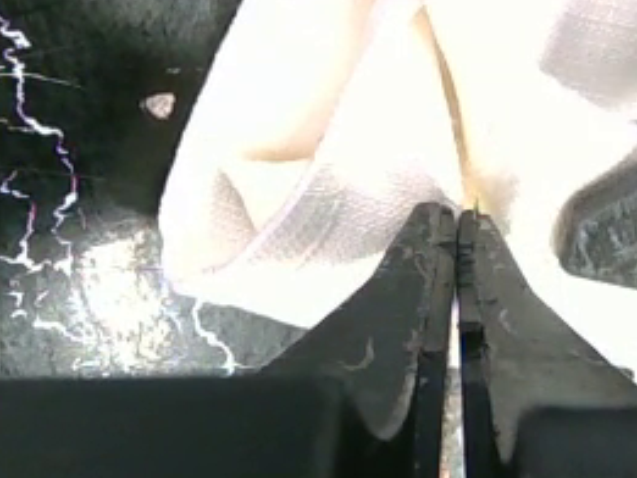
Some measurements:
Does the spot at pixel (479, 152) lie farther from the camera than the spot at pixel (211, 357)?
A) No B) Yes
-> A) No
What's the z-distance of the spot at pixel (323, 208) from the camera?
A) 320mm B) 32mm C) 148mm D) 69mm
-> C) 148mm
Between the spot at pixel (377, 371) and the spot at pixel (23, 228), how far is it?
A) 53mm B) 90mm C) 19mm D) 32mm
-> B) 90mm
